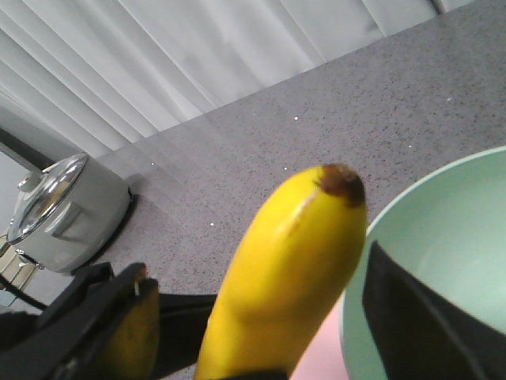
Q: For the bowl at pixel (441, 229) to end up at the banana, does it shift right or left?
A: left
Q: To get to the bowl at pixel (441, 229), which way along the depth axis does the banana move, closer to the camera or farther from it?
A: farther
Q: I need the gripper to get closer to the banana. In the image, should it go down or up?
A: up
